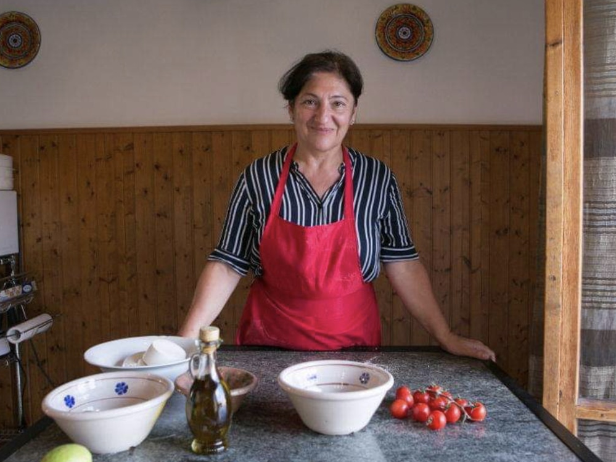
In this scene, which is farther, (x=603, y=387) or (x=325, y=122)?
(x=325, y=122)

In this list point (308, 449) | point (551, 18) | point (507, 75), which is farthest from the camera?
point (507, 75)

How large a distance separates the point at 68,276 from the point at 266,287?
2068 mm

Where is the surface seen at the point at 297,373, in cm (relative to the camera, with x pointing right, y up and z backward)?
(-2, -26, -100)

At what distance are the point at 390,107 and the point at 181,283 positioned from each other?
165cm

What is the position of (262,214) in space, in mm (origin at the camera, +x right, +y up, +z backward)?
(-145, 51, -1718)

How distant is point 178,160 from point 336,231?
1865 mm

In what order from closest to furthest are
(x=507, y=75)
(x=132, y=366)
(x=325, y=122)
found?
(x=132, y=366)
(x=325, y=122)
(x=507, y=75)

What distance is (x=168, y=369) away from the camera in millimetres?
1029

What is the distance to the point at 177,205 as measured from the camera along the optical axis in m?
3.30

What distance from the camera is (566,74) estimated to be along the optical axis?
4.22ft

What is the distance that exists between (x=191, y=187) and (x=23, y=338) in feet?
4.07

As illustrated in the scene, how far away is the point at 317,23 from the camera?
320 centimetres

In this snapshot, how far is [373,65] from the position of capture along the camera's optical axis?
320 centimetres

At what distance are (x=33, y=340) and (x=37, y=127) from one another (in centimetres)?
132

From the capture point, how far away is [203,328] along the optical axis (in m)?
0.82

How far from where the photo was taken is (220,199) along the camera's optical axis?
10.8 feet

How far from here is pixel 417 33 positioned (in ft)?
10.4

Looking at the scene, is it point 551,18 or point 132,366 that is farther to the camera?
point 551,18

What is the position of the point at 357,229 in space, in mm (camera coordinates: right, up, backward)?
(156, 4, -1694)

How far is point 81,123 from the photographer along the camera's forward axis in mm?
3346

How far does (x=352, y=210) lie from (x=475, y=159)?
5.76ft

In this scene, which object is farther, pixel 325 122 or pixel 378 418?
pixel 325 122
